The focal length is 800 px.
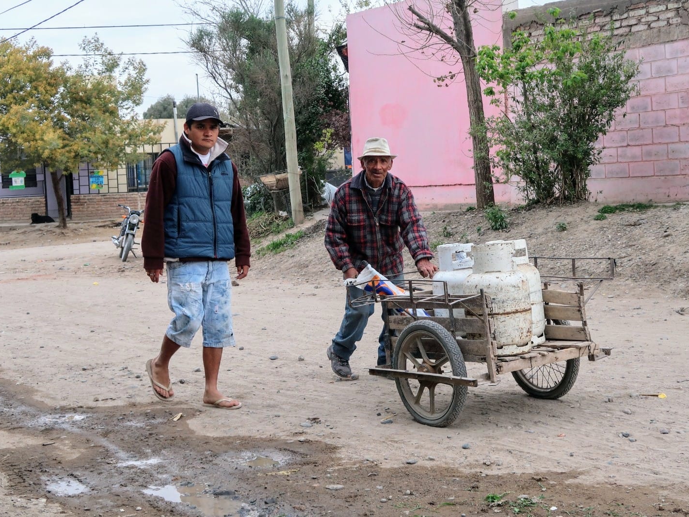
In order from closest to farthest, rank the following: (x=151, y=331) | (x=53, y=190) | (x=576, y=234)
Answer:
(x=151, y=331) < (x=576, y=234) < (x=53, y=190)

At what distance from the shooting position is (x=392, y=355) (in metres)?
5.49

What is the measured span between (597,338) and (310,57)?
15838mm

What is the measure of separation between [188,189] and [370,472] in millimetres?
2452

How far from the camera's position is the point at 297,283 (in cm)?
1411

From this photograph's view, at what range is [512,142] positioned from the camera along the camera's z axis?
1309 cm

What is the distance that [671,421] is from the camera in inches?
197

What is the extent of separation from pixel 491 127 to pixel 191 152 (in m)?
8.76

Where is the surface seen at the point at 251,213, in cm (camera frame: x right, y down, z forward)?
(-249, -122, 2162)

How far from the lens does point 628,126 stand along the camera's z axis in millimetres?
13168

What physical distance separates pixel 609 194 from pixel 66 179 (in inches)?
1097

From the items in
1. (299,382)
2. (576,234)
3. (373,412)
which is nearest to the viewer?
(373,412)

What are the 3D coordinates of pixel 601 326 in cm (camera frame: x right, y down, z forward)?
(272, 72, 844)

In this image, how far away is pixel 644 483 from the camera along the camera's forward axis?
3.95 metres

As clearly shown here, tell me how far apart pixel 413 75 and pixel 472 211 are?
13.3 ft

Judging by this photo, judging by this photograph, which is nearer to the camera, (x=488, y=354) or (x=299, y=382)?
(x=488, y=354)

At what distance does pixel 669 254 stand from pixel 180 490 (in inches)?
329

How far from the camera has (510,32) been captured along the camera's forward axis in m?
15.1

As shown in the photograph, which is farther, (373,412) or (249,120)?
(249,120)

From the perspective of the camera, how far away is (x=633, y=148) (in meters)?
13.2

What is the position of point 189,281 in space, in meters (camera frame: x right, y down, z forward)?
(-1.08, 0.16, 5.63)

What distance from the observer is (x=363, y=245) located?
6389mm
